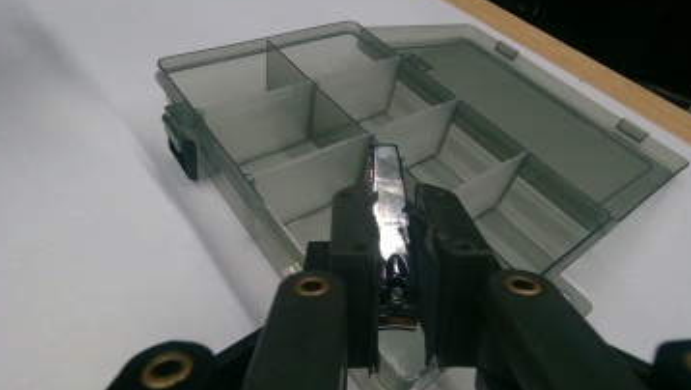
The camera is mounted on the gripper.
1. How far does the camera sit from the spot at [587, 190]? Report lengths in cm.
Approx. 25.4 centimeters
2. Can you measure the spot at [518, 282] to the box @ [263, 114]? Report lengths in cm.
Approx. 17.3 centimeters
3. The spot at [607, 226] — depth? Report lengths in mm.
Approx. 181 millimeters
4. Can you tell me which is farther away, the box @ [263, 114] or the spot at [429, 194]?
The box @ [263, 114]
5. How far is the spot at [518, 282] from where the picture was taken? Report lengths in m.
Approx. 0.071 meters
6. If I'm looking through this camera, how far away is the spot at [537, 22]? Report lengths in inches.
Approx. 68.7 inches
